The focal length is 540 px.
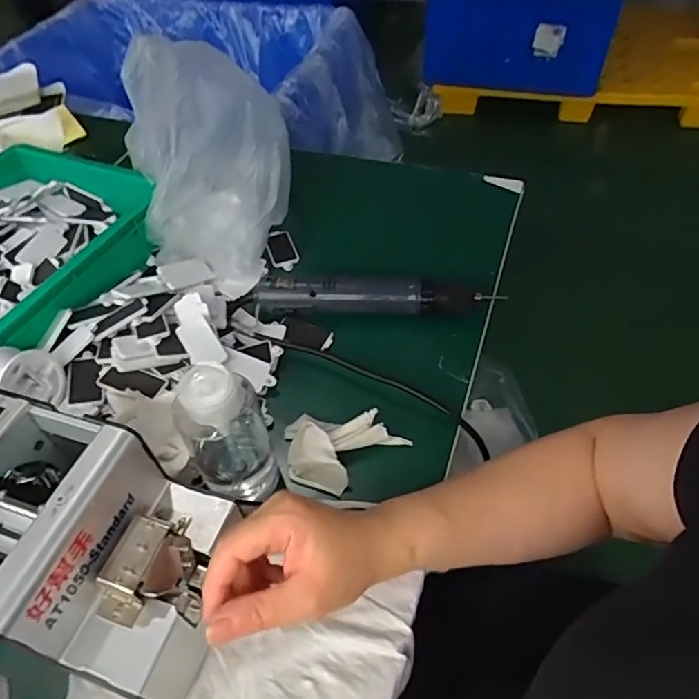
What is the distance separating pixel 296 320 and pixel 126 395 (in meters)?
0.184

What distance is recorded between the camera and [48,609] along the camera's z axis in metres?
0.301

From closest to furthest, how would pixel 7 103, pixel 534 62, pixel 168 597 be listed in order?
1. pixel 168 597
2. pixel 7 103
3. pixel 534 62

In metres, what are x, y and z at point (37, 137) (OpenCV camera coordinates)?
(-0.481, -0.327, 0.834)

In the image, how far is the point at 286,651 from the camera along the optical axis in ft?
1.260

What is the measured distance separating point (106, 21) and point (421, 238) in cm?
101.5

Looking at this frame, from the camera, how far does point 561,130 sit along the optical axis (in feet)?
7.244

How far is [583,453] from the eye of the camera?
1.366 feet

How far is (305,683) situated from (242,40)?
1.278m

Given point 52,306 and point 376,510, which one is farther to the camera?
point 52,306

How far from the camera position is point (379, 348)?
0.561 meters

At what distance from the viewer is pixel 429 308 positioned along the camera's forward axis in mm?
568

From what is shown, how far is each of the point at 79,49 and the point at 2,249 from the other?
2.867 ft

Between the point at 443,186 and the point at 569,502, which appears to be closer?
the point at 569,502

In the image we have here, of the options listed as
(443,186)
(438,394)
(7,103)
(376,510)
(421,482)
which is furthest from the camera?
(7,103)

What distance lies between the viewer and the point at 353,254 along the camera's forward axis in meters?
0.958

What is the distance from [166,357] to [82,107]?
2.130 ft

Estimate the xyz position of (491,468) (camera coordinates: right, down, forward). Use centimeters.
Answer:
(11.1, 9.3, 42.1)

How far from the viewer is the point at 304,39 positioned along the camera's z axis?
1182 mm

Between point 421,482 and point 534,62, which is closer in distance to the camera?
point 421,482

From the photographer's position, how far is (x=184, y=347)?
1.750 feet

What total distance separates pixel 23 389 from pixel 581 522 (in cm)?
48.8

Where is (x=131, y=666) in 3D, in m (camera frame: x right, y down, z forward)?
(-0.127, 0.185, 0.315)
